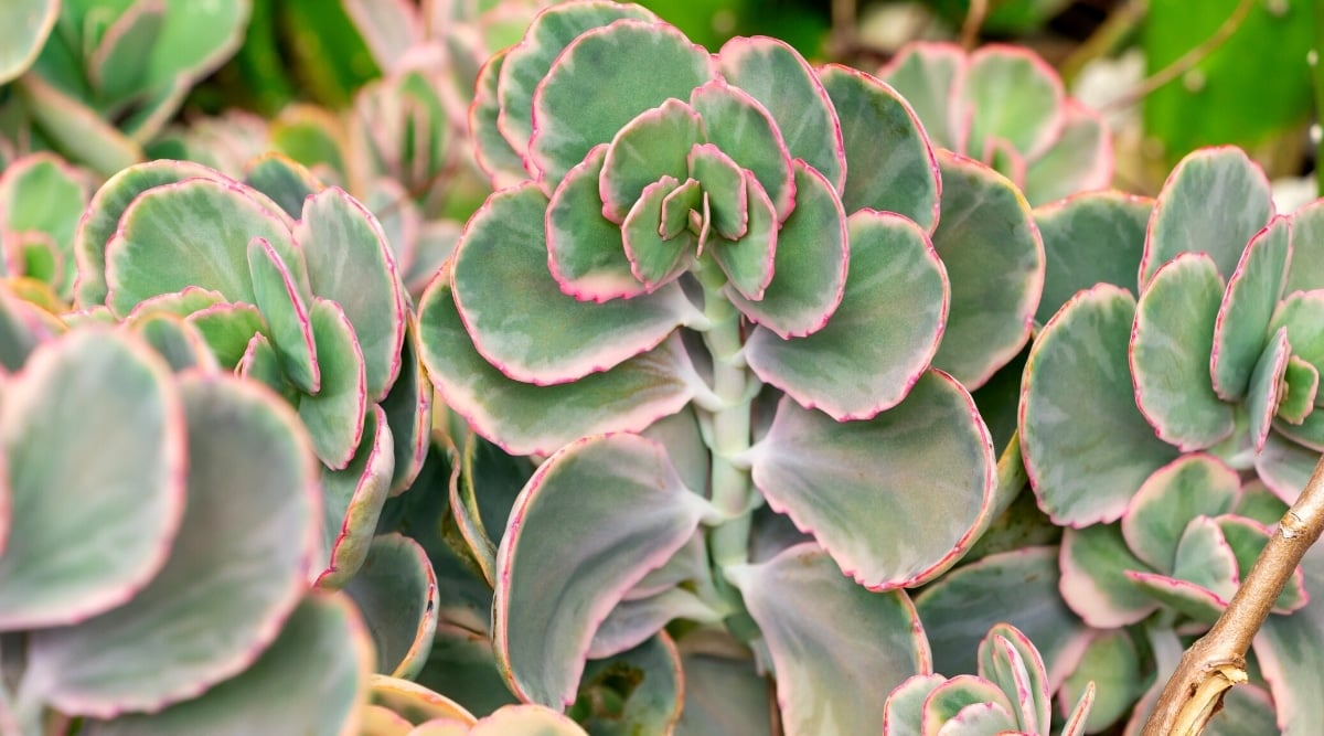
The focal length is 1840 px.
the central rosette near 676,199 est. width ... 0.054 meters
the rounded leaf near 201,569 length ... 0.061 meters
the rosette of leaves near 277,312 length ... 0.087 meters
